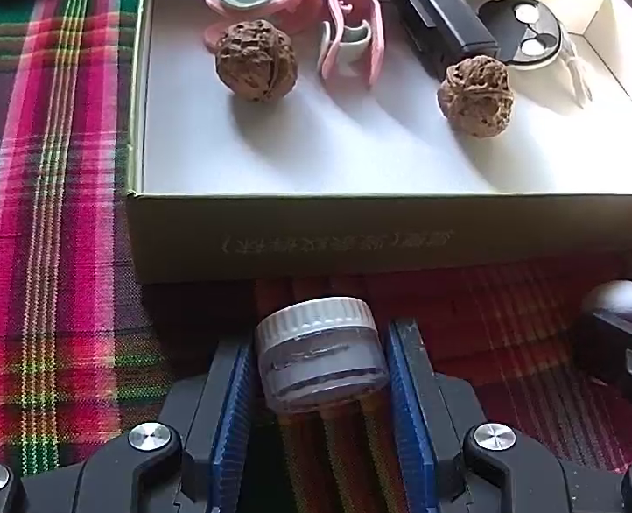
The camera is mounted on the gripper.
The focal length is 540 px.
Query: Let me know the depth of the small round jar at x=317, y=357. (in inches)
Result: Somewhere near 4.2 inches.
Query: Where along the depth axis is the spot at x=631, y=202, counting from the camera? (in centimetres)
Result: Roughly 14.2 centimetres.
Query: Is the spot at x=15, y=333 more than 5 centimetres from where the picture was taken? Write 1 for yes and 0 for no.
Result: 1
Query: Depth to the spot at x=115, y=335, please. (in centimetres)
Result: I'd estimate 12.6 centimetres.
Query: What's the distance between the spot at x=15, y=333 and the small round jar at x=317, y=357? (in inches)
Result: approx 3.0 inches
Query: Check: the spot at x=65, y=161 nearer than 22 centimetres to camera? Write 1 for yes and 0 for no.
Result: 1
